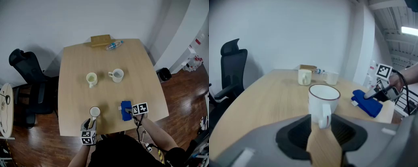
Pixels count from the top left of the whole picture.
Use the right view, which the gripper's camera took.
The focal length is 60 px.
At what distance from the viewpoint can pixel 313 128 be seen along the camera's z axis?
0.134 meters

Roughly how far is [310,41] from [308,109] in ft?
2.936

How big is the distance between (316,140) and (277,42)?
99.8cm

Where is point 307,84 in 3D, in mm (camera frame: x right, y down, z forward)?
(-37, 6, 387)

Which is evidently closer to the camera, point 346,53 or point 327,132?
point 327,132

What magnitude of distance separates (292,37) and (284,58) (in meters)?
0.304

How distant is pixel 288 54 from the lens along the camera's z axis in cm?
76.4

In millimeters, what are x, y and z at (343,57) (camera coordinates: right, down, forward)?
(566, -503, 1011)

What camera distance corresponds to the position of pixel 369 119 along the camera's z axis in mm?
157

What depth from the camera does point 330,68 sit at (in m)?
1.021

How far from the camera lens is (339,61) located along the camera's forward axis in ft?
3.358

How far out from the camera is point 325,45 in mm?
842

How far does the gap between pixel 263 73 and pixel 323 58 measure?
3.084 feet

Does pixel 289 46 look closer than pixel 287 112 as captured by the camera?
No

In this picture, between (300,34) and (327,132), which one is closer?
(327,132)

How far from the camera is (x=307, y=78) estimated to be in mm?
365

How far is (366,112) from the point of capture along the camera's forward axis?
19.1 centimetres
